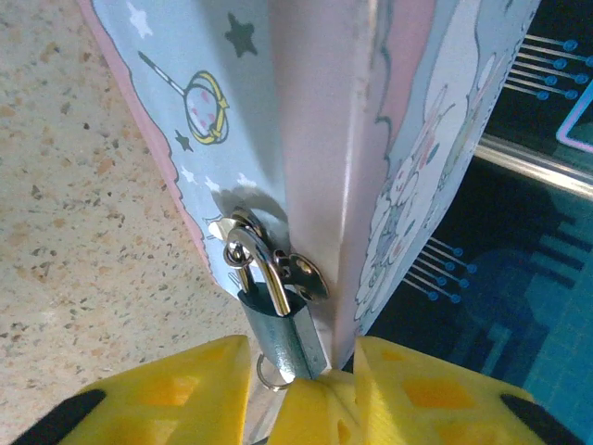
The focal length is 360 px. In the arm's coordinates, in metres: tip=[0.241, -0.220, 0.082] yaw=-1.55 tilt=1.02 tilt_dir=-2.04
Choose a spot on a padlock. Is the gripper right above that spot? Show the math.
Padlock: pixel (283, 330)
Where the gripper would land: (269, 331)
Gap right in the image ~ 0.003 m
Gap up in the image ~ -0.001 m
Image right, in the arm's axes = (cos(yaw), sin(yaw)) = (cos(-1.55), sin(-1.55)) = (0.021, -1.000)
Image up, in the arm's axes = (-sin(yaw), cos(yaw)) = (1.000, 0.021)
Move = gap right * image right + gap up * image up = 0.003 * (0.021, -1.000) + (-0.001) * (1.000, 0.021) = (-0.001, -0.003) m
New position = tip + move = (0.241, -0.220) + (-0.001, -0.003) = (0.240, -0.223) m
Length of the move = sqrt((-0.001)**2 + (-0.003)**2) = 0.003 m
Lined up (within 0.02 m)? 0.003 < 0.02, so yes
